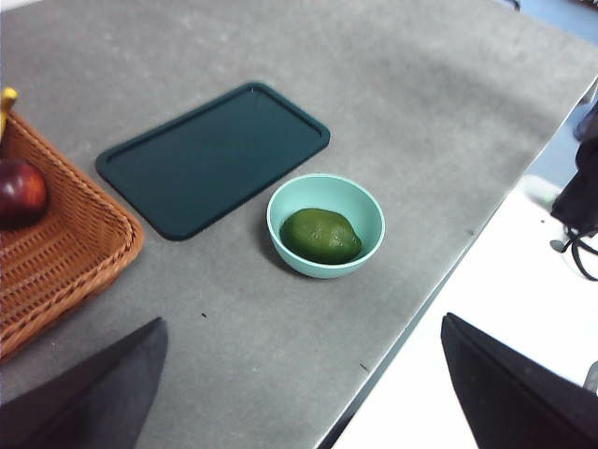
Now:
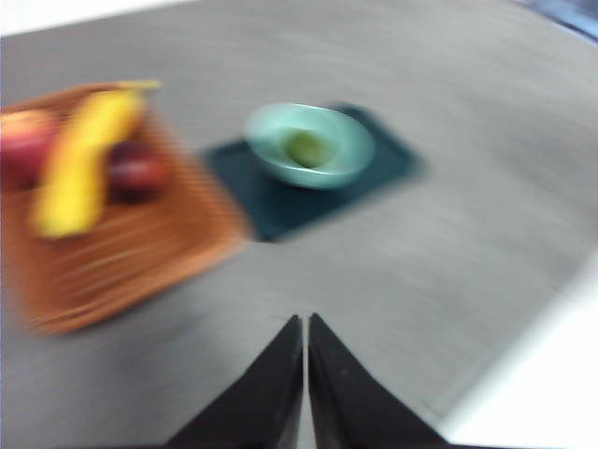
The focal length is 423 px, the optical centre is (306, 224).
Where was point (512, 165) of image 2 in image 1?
[411, 121]
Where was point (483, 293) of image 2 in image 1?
[400, 248]
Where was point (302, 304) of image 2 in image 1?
[223, 297]
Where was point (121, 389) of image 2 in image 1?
hidden
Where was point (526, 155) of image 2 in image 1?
[423, 111]
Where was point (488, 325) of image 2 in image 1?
[408, 277]
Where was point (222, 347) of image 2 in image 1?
hidden
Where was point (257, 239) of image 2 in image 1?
[170, 238]
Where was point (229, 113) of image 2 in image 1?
[119, 111]
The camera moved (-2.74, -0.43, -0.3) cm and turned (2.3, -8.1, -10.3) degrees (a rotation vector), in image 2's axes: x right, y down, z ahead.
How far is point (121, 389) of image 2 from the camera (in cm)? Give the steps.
Match in image 1: hidden, so can't triangulate
Estimated depth ≈ 36.2 cm
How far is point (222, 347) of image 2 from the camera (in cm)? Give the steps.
Match in image 1: hidden, so can't triangulate
Estimated depth ≈ 39.5 cm
